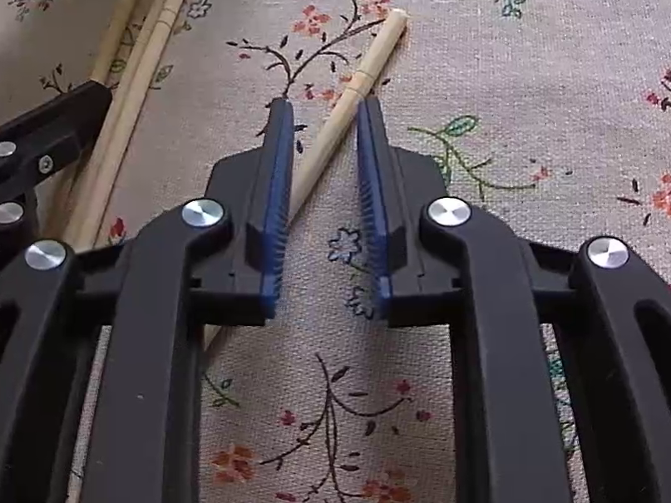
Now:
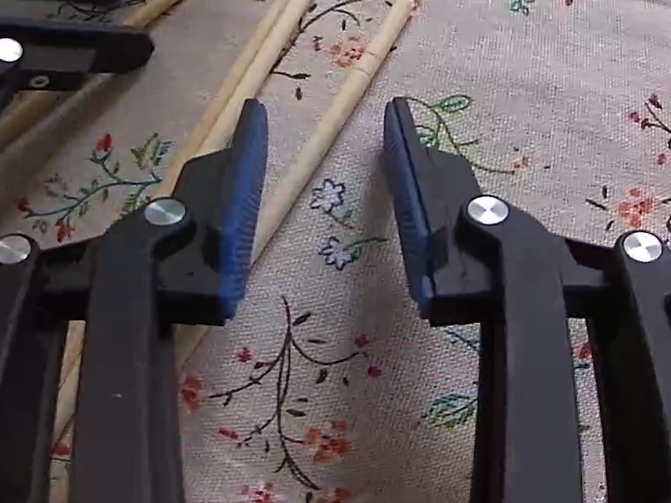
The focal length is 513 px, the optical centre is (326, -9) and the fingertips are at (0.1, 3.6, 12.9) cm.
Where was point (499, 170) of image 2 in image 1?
[518, 186]
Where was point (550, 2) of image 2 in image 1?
out of view
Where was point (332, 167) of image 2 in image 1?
[344, 215]
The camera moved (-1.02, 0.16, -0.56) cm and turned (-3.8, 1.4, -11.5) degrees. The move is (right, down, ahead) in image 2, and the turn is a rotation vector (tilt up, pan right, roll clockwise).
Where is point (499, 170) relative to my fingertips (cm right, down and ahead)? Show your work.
Match in image 1: (518, 186)
Lens distortion: significant, but it mostly cancels in the depth
With the camera's turn undone = (518, 186) rotated by (3.8, -1.4, 11.5) degrees = (462, 179)
Disparity in x = 462 - 499 = -37 px
Pixels from centre = 462 - 326 = 136 px
Depth = (focal length · move right - pixels from centre · move ahead) / disparity = (513 · (-1.02) - 136 · (-0.56)) / (-37) = (-523.26 - (-76.16)) / (-37) = -447.1 / (-37) = 12.1 cm
Right of the camera ≈ 4.4 cm
Down from the camera ≈ 4.6 cm
From the fingertips = (right, down, depth) - fingertips = (4.4, 4.6, 12.1) - (0.1, 3.6, 12.9) = (4.3, 1.0, -0.8) cm
Between the fingers? maybe
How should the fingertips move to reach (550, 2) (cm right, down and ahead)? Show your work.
Match in image 1: out of view, so can't triangulate
Depth by eye ≈ 14.8 cm
Right of the camera ≈ 6.9 cm
Down from the camera ≈ 0.3 cm
From the fingertips = (right, down, depth) - fingertips = (6.9, 0.3, 14.8) - (0.1, 3.6, 12.9) = (6.8, -3.3, 1.9) cm
Between the fingers? no
